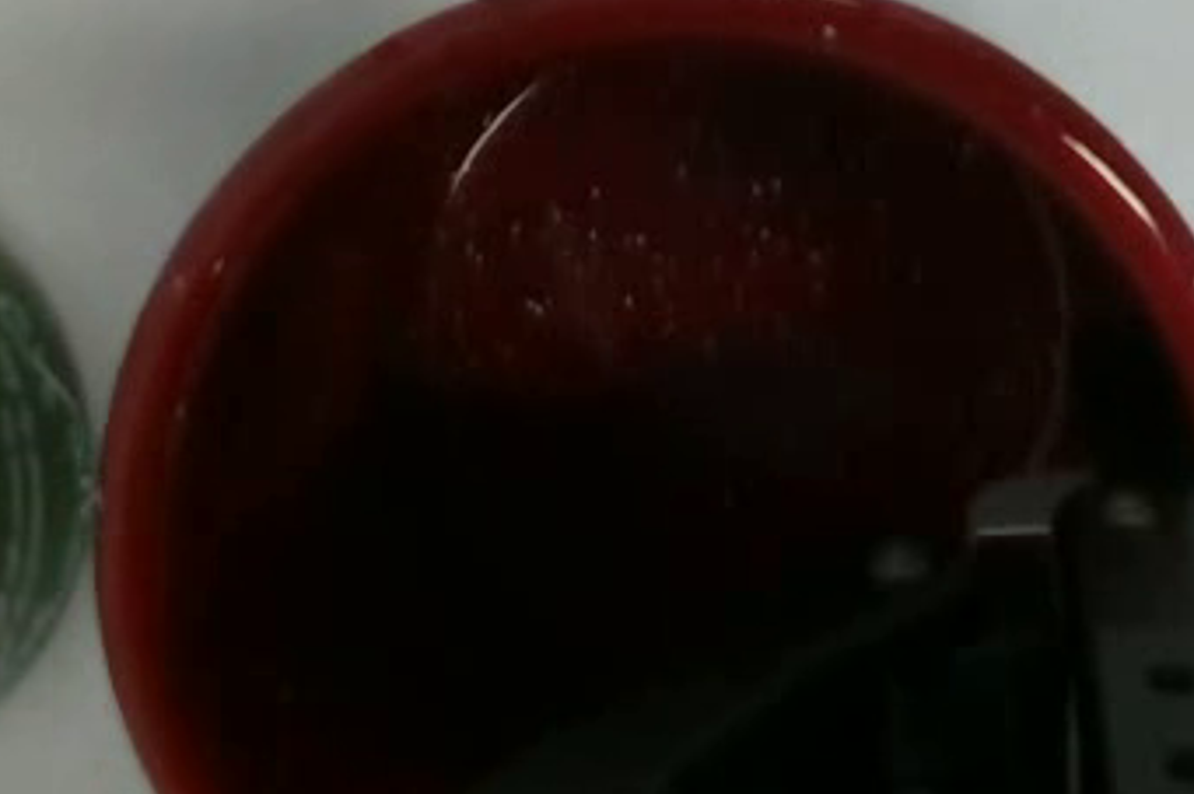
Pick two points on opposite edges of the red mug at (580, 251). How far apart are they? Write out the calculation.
Physical size: about 8.0 cm
Edges: (118, 386), (1076, 107)
Size in pixels = sqrt((1076 - 118)^2 + (386 - 107)^2) = 998 px
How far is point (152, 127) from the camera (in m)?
0.269
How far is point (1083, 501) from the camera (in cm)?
15.5
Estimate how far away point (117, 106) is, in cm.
26.9
